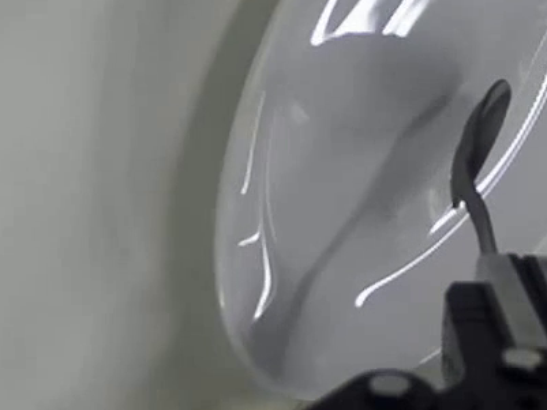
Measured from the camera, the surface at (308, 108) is 22.4 cm away.
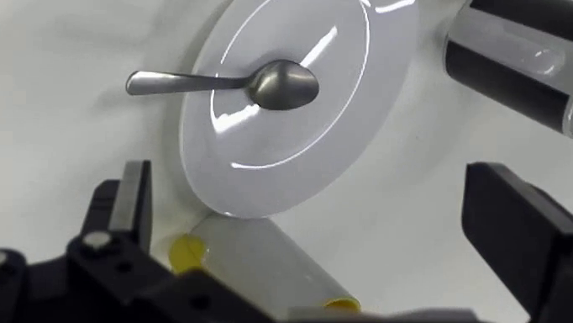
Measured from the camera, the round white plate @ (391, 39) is 40.2 cm away.
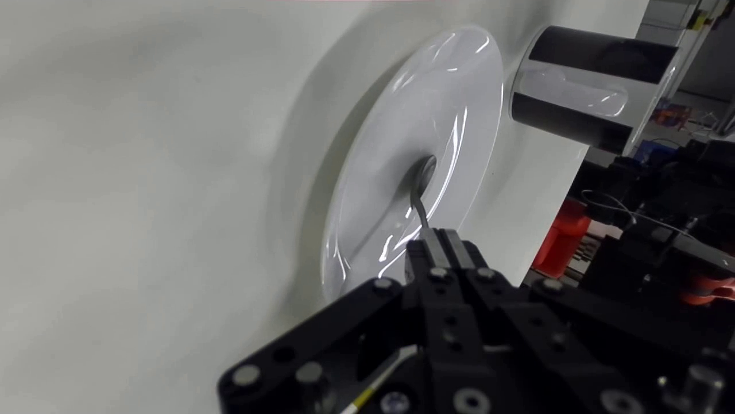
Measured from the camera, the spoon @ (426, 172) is 26.0 cm away.
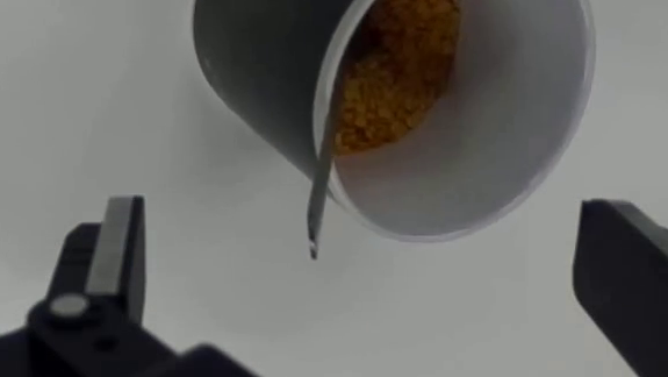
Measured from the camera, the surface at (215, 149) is 30.6 cm away.
